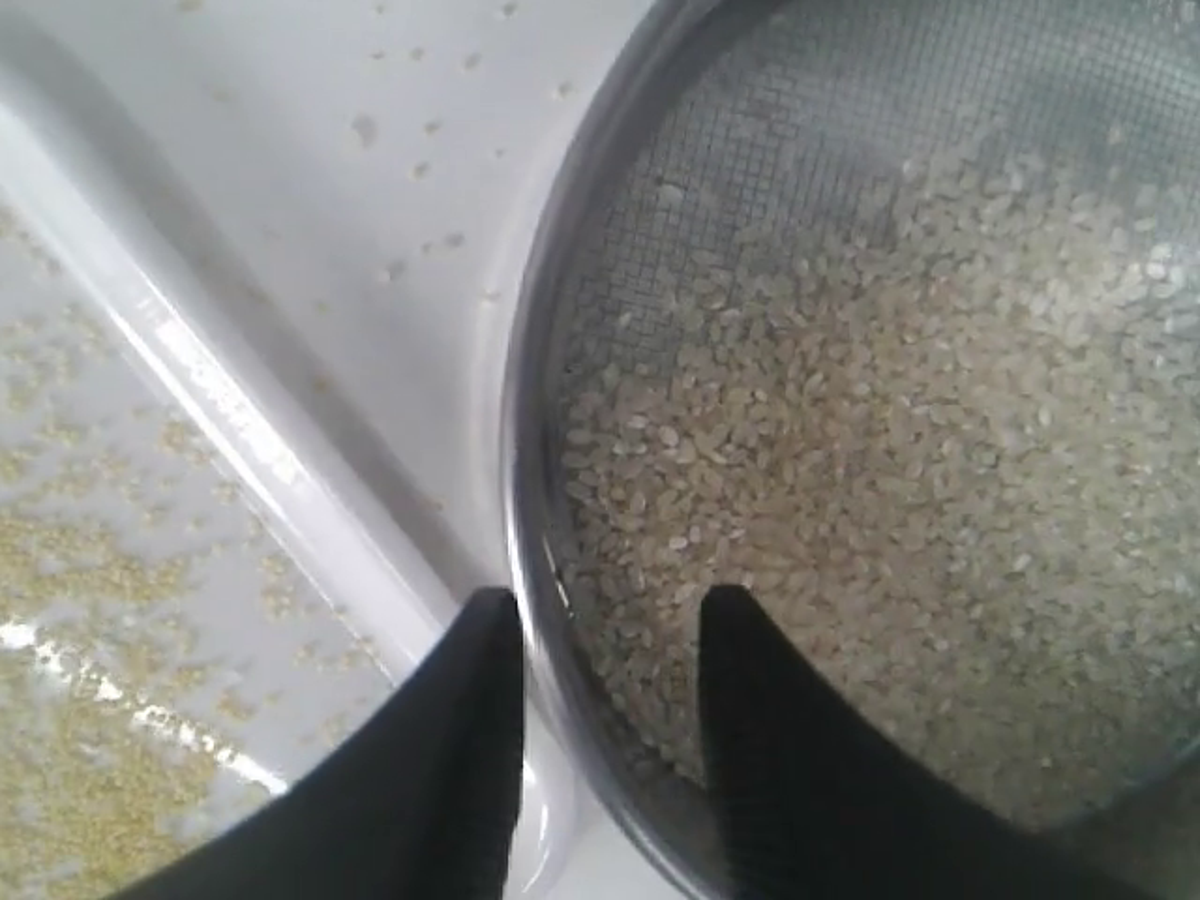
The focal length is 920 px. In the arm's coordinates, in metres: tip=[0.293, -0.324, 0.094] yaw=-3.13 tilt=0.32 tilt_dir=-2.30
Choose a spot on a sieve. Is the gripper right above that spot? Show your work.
Sieve: at (752, 132)
Going straight down, the gripper lands at: (543, 543)
Error right in the image ≈ 0.041 m
Error up in the image ≈ 0.077 m
Image right, in the arm's axes = (cos(yaw), sin(yaw)) = (cos(-3.13), sin(-3.13)) = (-1.000, -0.012)
Image up, in the arm's axes = (-sin(yaw), cos(yaw)) = (0.012, -1.000)
Move = error right × image right + error up × image up = 0.041 × (-1.000, -0.012) + 0.077 × (0.012, -1.000) = (-0.040, -0.077) m
Target = tip + move = (0.293, -0.324) + (-0.040, -0.077) = (0.253, -0.401) m
Distance to move = √((-0.040)² + (-0.077)²) = 0.087 m
Lined up (within 0.02 m)? 0.087 ≥ 0.02, so no
